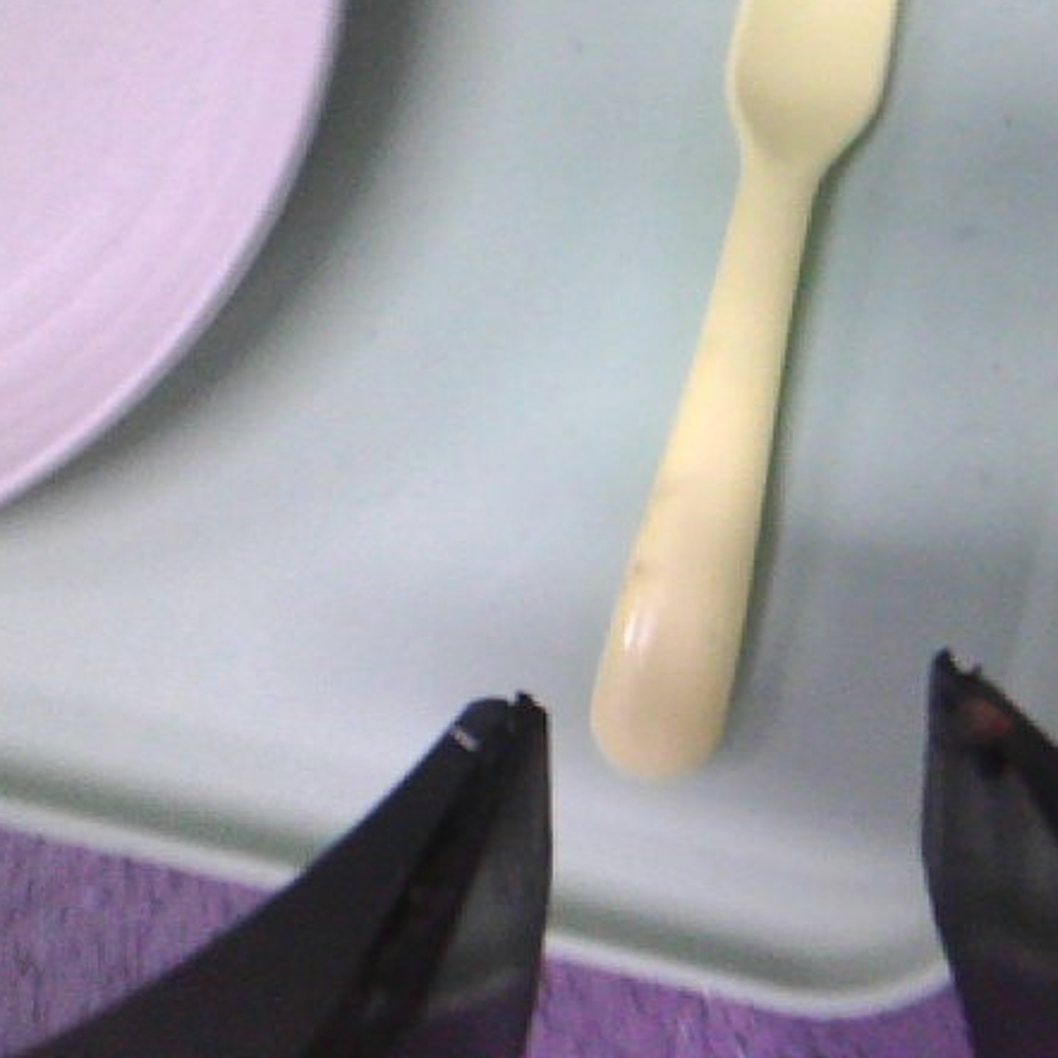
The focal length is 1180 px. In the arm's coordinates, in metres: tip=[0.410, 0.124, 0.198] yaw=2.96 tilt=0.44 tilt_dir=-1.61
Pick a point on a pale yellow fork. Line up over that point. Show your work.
Pale yellow fork: pixel (807, 58)
Spot straight below the gripper: (768, 680)
Gap right in the picture ≈ 0.009 m
Gap up in the picture ≈ 0.105 m
Picture right, in the arm's axes = (cos(yaw), sin(yaw)) = (cos(2.96), sin(2.96)) = (-0.984, 0.181)
Picture up, in the arm's axes = (-sin(yaw), cos(yaw)) = (-0.181, -0.984)
Move = gap right * picture right + gap up * picture up = 0.009 * (-0.984, 0.181) + 0.105 * (-0.181, -0.984) = (-0.028, -0.102) m
Target = tip + move = (0.410, 0.124) + (-0.028, -0.102) = (0.382, 0.022) m
Length of the move = sqrt((-0.028)^2 + (-0.102)^2) = 0.106 m
Lined up before the move (within 0.02 m)? 0.106 >= 0.02, so no
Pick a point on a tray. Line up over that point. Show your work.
Tray: pixel (357, 525)
Spot straight below the gripper: (768, 680)
Gap right in the picture ≈ -0.071 m
Gap up in the picture ≈ 0.029 m
Picture right, in the arm's axes = (cos(yaw), sin(yaw)) = (cos(2.96), sin(2.96)) = (-0.984, 0.181)
Picture up, in the arm's axes = (-sin(yaw), cos(yaw)) = (-0.181, -0.984)
Move = gap right * picture right + gap up * picture up = -0.071 * (-0.984, 0.181) + 0.029 * (-0.181, -0.984) = (0.065, -0.041) m
Target = tip + move = (0.410, 0.124) + (0.065, -0.041) = (0.475, 0.083) m
Length of the move = sqrt(0.065^2 + (-0.041)^2) = 0.077 m
Lined up before the move (within 0.02 m)? 0.077 >= 0.02, so no
